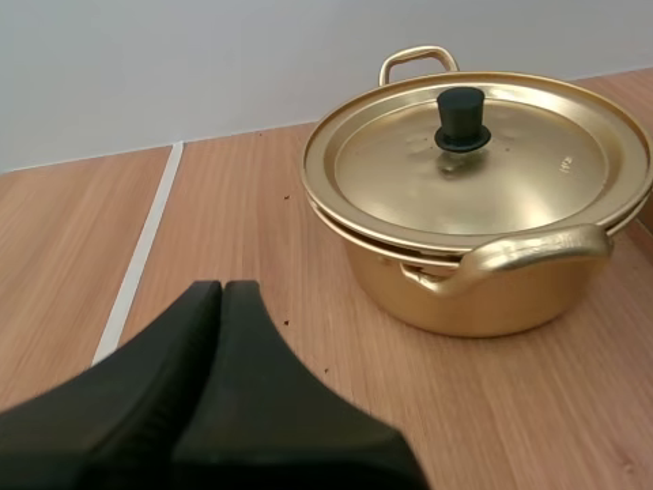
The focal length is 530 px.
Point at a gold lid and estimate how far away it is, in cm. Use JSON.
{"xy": [566, 159], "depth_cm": 25.0}
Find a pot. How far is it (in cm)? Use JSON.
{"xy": [479, 200], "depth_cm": 23.5}
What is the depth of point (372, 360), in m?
0.26
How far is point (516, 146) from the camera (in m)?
0.26
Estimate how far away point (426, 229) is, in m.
0.23
